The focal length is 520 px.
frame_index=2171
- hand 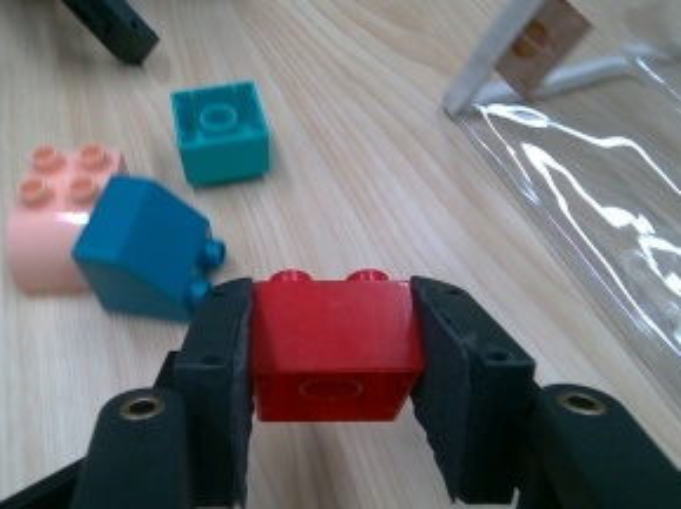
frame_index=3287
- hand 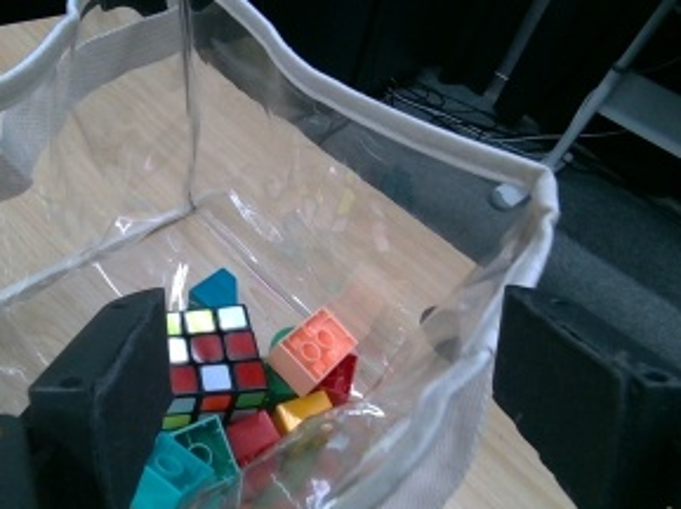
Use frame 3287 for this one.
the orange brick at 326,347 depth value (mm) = 308
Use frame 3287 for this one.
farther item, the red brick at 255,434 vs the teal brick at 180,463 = red brick
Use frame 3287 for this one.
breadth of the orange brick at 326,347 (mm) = 32
